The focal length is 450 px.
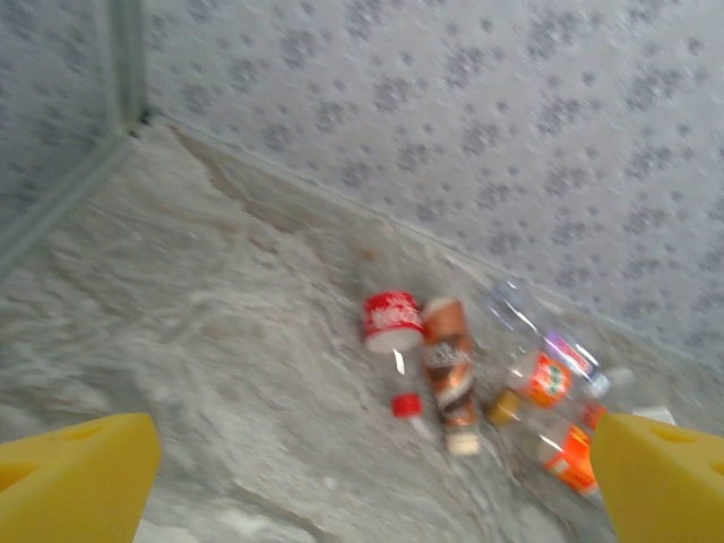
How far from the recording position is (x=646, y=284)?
61.8 centimetres

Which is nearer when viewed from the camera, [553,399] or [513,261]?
[553,399]

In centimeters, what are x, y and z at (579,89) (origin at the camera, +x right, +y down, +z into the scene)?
(21.8, -18.7, 45.2)

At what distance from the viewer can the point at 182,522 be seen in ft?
1.174

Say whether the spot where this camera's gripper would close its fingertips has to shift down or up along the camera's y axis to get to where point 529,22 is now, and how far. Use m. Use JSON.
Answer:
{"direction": "up", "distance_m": 0.273}

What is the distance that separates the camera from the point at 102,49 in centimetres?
51.2

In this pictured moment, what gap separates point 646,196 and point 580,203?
0.071 meters

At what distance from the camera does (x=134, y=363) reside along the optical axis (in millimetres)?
412

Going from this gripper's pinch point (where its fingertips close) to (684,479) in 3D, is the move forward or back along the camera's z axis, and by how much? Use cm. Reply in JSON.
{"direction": "back", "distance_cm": 2.6}

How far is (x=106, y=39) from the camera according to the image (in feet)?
1.671

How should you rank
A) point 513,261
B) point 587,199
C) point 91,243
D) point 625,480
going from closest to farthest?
point 625,480, point 91,243, point 587,199, point 513,261

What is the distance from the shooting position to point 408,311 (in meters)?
0.476

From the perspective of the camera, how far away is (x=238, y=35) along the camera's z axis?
504 millimetres

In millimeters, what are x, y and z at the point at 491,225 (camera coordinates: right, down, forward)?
(171, -64, 612)

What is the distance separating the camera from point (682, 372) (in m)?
0.662

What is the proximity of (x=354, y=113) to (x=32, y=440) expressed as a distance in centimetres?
51.6

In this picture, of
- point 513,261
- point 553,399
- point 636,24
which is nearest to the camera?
point 636,24

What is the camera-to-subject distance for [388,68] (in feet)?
1.599

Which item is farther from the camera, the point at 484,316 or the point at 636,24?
the point at 484,316

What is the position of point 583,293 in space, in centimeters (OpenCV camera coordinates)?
(32.4, 3.2, 66.3)

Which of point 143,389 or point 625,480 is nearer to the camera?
point 625,480

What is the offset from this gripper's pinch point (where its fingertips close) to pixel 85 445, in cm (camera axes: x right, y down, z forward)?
(-4.9, -0.6, -1.9)

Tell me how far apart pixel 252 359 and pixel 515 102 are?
390mm

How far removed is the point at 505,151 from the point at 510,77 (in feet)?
0.291

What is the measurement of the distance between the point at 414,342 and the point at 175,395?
0.808 ft

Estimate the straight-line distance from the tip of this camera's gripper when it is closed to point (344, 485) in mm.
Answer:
363

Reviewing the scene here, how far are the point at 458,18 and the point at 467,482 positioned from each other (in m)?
0.468
